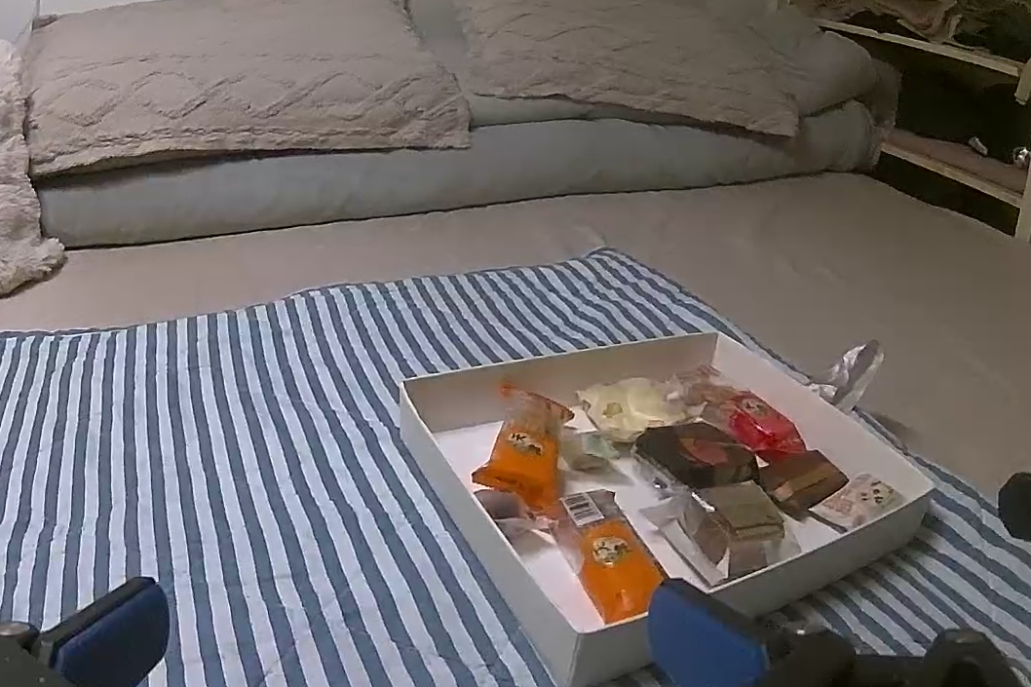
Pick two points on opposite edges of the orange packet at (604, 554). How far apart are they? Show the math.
Actual size ≈ 4.2 cm
Opposite edges: (578, 570), (637, 535)
Size in the image = √((637 − 578)² + (570 − 535)²) = 69 px
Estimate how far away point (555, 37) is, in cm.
117.9
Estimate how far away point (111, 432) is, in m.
0.594
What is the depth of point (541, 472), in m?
0.488
